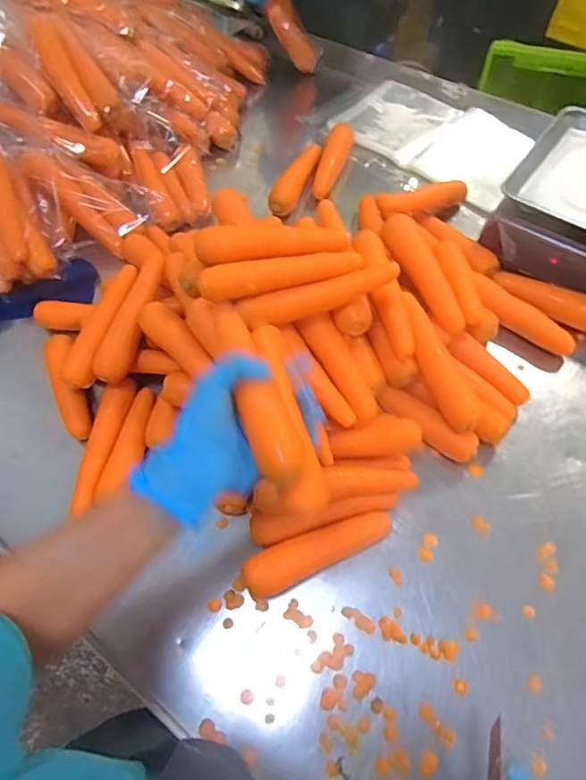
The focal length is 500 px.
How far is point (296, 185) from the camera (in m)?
0.862
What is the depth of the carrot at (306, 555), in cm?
56.5
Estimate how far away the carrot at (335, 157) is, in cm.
89.6
